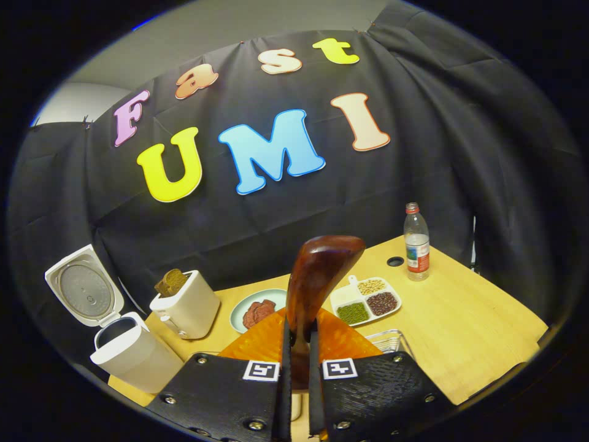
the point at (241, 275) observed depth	78.9 centimetres
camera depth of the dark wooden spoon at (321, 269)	8.0 centimetres
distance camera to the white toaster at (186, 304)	42.9 centimetres
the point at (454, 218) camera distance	61.5 centimetres
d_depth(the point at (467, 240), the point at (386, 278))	9.2 centimetres
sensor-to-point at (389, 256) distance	58.9 centimetres
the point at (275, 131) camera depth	67.2 centimetres
